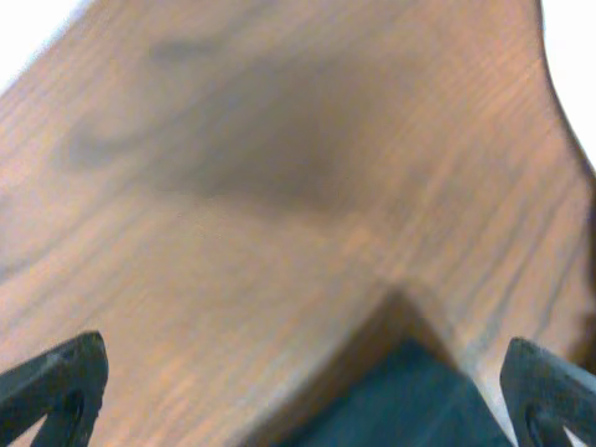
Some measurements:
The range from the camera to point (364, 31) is 8.7 inches.
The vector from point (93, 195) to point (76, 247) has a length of 1.3 inches.
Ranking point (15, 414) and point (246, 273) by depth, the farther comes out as point (246, 273).
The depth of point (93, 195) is 9.4 inches.
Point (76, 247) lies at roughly 9.3 inches from the camera.
